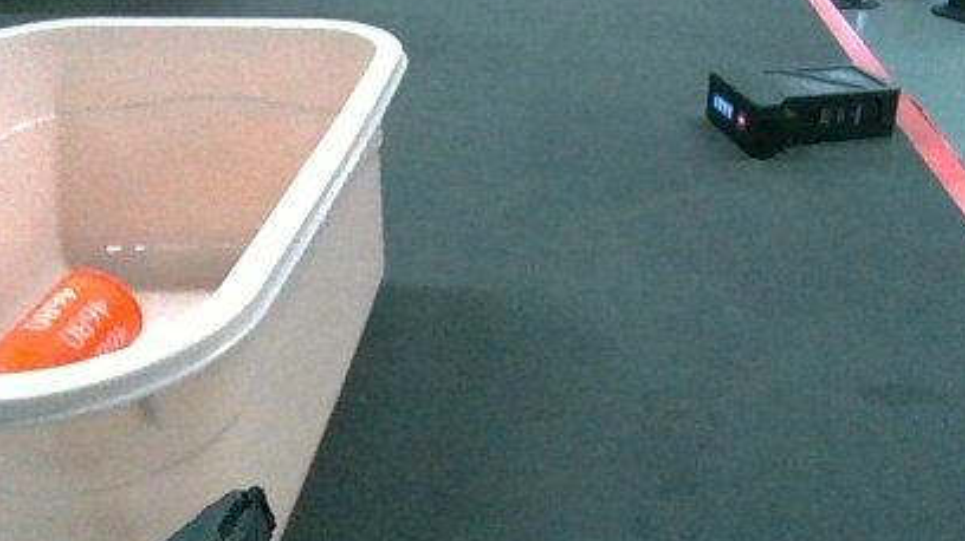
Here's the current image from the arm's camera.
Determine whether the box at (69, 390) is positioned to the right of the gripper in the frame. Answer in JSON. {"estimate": false}
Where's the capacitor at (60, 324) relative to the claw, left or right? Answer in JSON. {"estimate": "left"}
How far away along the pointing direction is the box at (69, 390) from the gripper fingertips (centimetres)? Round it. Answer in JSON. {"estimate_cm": 11}
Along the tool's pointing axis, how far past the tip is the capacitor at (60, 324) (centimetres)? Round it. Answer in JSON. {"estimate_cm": 32}
